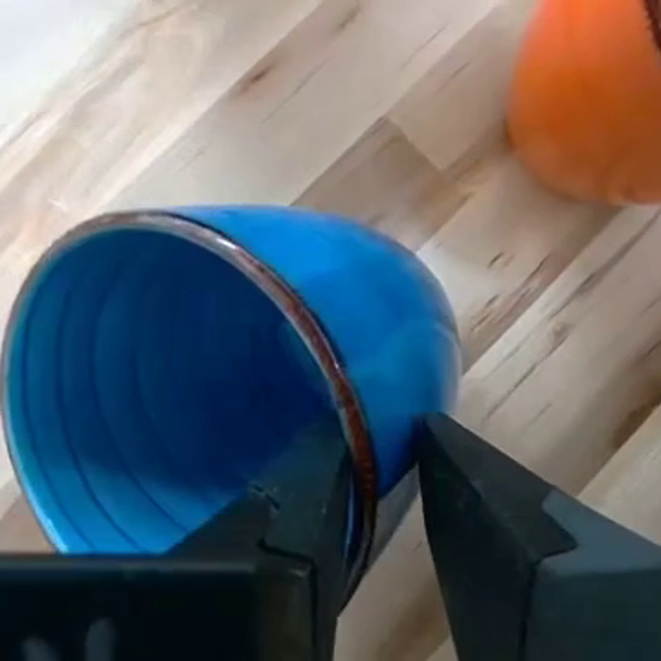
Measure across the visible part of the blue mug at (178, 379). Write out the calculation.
Physical size ≈ 9.3 cm
Edges: (2, 363), (448, 405)
Size in the image = √((448 - 2)² + (405 - 363)²) = 448 px
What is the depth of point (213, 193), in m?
0.209
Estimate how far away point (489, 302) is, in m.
0.220
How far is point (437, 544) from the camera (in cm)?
9.1
